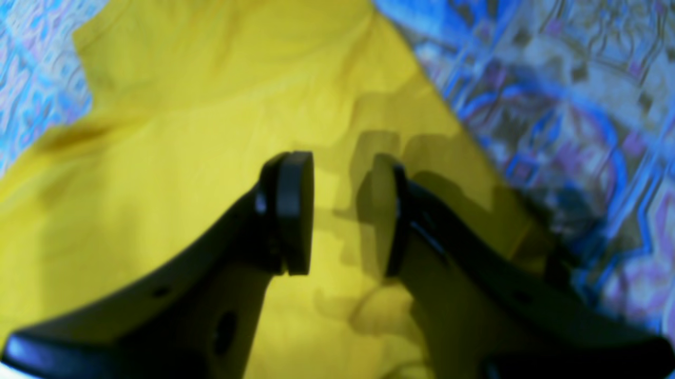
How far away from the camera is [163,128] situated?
223 millimetres

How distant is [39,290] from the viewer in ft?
0.806

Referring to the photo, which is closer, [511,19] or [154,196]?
[511,19]

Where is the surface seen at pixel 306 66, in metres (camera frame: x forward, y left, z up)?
(0.193, 0.021, 0.083)

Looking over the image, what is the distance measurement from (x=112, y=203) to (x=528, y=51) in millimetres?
308

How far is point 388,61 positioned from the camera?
0.584 feet

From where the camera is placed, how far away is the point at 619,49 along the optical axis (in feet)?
0.478

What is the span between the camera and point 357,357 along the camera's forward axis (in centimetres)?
16.7

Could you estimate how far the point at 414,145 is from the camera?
0.170 metres

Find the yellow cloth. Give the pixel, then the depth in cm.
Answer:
(184, 131), 21.7 cm

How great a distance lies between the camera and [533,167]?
0.152m

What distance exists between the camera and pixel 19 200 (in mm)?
260

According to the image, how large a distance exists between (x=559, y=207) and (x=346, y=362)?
14.4 cm

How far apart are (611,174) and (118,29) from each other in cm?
36.6

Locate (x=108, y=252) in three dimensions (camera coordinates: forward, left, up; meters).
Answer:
(0.228, 0.182, -0.050)

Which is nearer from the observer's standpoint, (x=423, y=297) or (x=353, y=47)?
(x=423, y=297)

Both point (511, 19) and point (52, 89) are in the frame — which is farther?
point (52, 89)

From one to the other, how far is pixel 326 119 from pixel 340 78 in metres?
0.028
